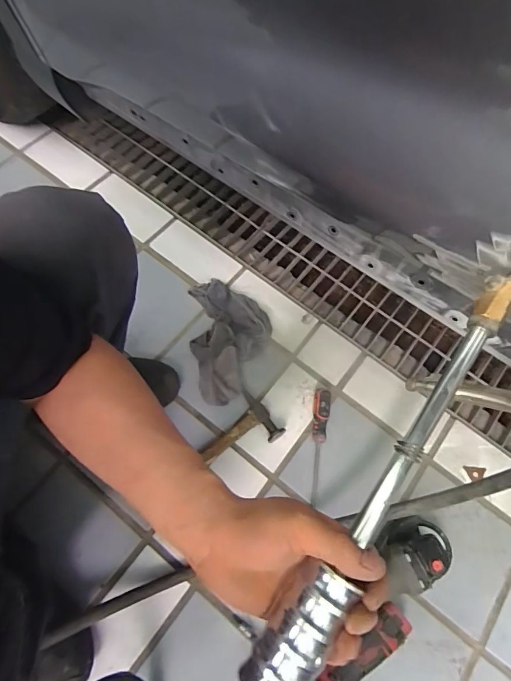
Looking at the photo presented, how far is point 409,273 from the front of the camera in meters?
0.47

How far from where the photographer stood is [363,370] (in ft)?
2.75

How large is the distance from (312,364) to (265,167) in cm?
45.6

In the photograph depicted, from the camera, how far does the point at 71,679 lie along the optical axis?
1.826 ft

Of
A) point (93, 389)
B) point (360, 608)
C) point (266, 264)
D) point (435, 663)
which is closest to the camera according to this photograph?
point (360, 608)

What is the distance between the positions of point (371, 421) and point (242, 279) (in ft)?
1.30

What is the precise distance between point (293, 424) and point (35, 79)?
76.9cm

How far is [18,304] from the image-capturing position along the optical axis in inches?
13.51

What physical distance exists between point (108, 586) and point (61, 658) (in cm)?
10.6

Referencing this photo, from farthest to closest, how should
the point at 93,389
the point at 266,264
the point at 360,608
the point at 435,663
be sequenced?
the point at 266,264 > the point at 435,663 > the point at 93,389 > the point at 360,608

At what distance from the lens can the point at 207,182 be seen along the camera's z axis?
0.96 metres

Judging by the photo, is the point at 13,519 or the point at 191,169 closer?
the point at 13,519

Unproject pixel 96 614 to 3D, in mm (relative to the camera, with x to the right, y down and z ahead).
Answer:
(-237, 408, 598)

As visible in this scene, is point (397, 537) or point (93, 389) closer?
point (93, 389)

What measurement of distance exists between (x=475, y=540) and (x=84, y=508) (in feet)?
2.29

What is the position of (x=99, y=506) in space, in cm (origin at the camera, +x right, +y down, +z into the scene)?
(-27.3, 29.2, 70.4)

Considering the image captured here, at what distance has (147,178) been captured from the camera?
0.98 metres

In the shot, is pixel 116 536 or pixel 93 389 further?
pixel 116 536

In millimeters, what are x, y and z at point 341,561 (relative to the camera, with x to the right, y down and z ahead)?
(57, 146, 267)

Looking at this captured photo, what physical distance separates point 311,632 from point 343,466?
1.598 feet

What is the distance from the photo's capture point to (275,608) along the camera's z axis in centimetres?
30.0

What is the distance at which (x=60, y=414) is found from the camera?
0.36 metres

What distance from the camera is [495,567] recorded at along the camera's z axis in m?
0.71
